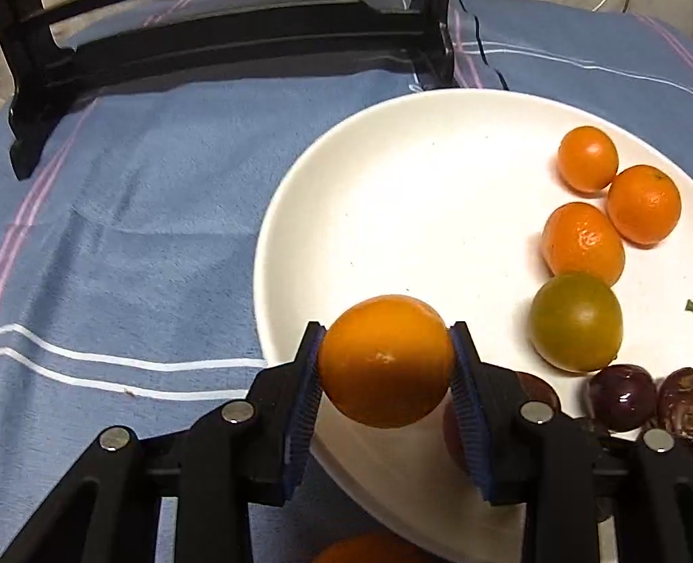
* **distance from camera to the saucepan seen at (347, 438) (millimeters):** Not visible
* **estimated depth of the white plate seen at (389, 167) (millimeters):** 209
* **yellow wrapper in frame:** No
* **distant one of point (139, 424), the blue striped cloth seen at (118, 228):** blue striped cloth seen at (118, 228)
